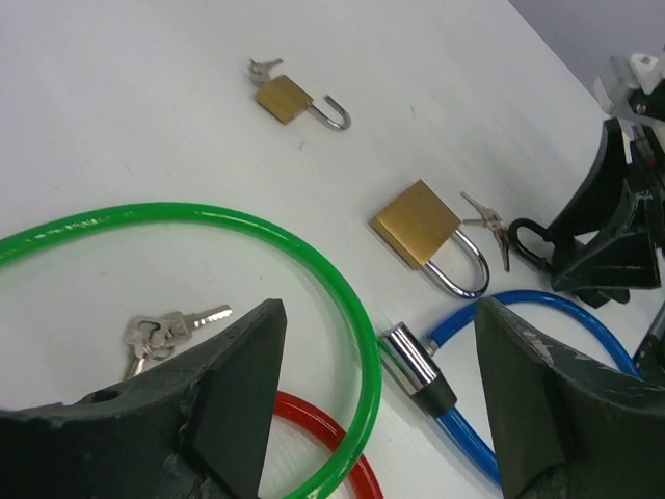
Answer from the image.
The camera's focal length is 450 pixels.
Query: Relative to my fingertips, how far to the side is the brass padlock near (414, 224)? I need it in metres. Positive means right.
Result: 0.024
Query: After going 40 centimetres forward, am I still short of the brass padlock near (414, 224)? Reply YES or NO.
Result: NO
